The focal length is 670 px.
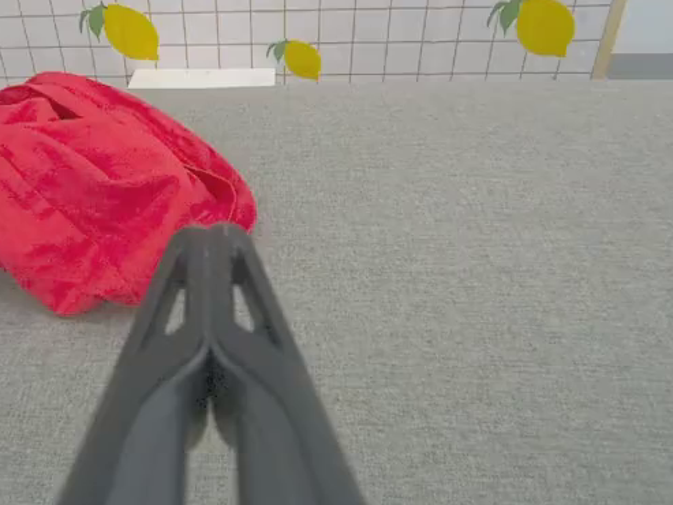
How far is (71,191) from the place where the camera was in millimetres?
287

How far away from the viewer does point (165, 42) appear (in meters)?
0.953

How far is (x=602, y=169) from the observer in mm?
403

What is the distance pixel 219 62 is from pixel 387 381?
80.2cm

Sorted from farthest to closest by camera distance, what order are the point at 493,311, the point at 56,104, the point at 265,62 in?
1. the point at 265,62
2. the point at 56,104
3. the point at 493,311

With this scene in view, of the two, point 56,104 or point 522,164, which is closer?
point 56,104

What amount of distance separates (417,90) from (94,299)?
295mm

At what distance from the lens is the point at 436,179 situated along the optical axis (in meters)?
0.387

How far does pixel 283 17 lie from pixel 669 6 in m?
0.657

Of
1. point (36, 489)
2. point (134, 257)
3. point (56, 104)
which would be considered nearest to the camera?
point (36, 489)

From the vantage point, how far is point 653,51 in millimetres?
1231

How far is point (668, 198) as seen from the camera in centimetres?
38.5

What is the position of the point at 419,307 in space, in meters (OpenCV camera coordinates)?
(0.035, 0.023, 0.310)

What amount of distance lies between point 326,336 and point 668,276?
6.26 inches

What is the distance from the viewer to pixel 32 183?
285 mm

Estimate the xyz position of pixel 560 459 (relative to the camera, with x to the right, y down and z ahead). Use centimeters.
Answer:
(7.7, 7.3, 26.4)

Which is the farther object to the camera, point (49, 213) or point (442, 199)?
point (442, 199)

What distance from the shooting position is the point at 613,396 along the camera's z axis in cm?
28.4

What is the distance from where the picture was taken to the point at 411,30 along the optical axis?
3.200 feet

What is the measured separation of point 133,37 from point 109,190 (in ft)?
2.453

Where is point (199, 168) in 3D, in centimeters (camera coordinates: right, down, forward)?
(-7.3, -4.7, 35.4)

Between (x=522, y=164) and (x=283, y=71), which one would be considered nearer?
(x=522, y=164)

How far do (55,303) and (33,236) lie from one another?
3.2cm
